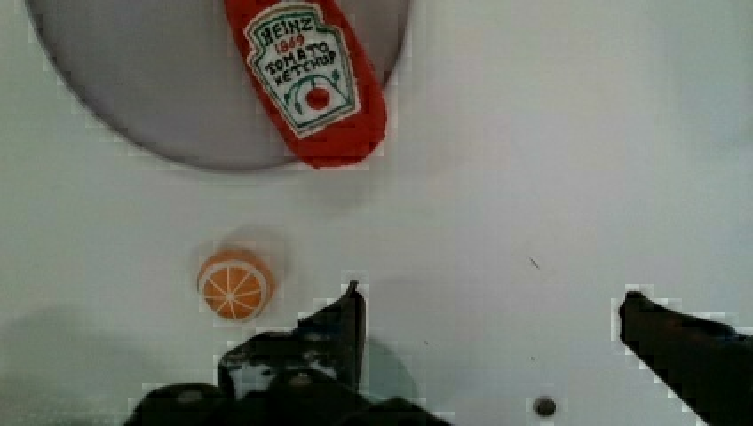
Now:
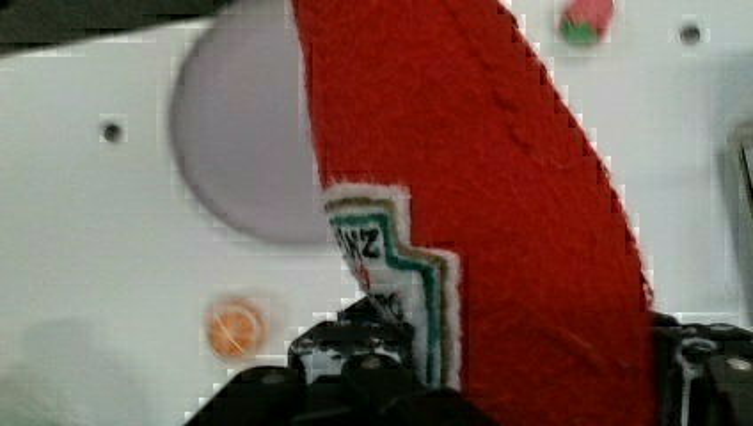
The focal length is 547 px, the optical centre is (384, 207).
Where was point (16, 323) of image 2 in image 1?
out of view
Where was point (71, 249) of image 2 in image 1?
out of view
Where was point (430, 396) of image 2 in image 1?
on the gripper
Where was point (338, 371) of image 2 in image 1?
on the gripper
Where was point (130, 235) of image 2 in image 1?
out of view
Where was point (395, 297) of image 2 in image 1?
moved
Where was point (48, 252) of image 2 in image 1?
out of view
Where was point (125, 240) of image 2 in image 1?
out of view
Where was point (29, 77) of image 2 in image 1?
out of view
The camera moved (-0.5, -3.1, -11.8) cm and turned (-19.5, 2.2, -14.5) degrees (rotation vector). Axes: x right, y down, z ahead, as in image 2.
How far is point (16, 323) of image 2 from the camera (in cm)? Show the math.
Same point in image 1: out of view, so can't triangulate
Depth ≈ 50.7 cm
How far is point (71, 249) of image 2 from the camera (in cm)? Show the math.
Same point in image 1: out of view, so can't triangulate
Depth ≈ 50.3 cm
